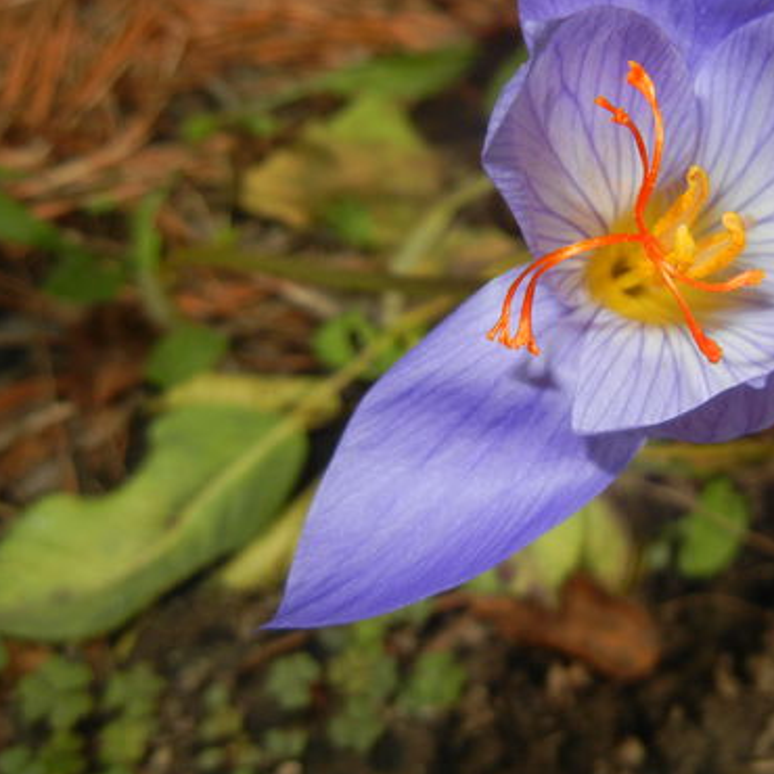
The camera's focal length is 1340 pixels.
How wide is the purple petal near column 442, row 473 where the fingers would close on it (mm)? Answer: About 19 mm across.
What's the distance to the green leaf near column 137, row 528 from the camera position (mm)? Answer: Close to 167 mm.
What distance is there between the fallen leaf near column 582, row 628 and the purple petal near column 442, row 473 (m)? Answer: 0.049 m
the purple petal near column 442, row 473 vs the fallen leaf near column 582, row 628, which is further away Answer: The fallen leaf, it's more distant.
